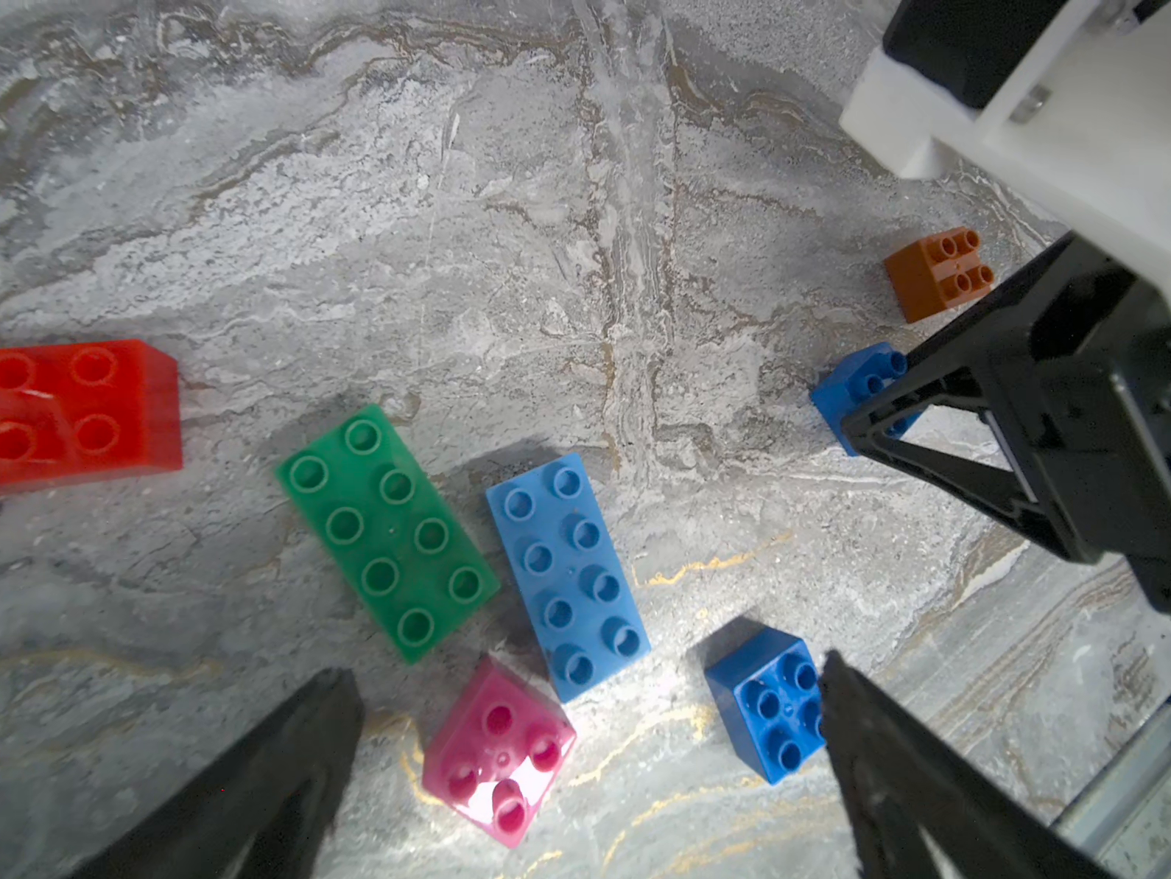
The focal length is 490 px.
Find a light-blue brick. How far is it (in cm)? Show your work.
Pixel: (567, 573)
Edge pixels: (530, 471), (607, 677)
Size in pixels = sqrt((607 - 530)**2 + (677 - 471)**2) = 220 px
Actual size ~ 6.3 cm
Depth = focal length * actual size / size in pixels = 490 * 6.3 / 220 = 14.0 cm
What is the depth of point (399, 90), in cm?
18.1
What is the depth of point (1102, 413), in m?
0.12
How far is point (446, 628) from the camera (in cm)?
13.9
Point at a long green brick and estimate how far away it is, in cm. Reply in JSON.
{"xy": [386, 533], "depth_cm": 13.9}
